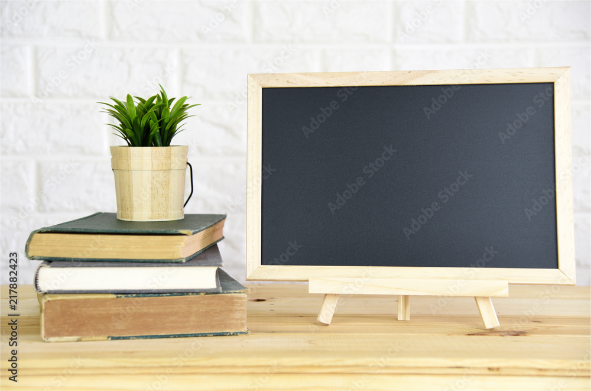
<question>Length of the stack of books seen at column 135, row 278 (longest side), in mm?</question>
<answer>Best guess, 195 mm.</answer>
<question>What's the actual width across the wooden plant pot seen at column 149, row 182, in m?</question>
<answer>Roughly 0.078 m.</answer>
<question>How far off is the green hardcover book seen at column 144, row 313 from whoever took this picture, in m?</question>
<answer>It's roughly 0.611 m from the lens.</answer>
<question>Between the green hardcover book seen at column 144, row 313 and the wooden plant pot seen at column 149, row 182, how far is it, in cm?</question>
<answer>They're about 13.6 cm apart.</answer>
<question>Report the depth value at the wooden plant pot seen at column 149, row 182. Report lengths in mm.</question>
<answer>It's about 670 mm away.</answer>
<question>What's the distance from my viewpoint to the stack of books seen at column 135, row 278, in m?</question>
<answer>I'd say 0.613 m.</answer>
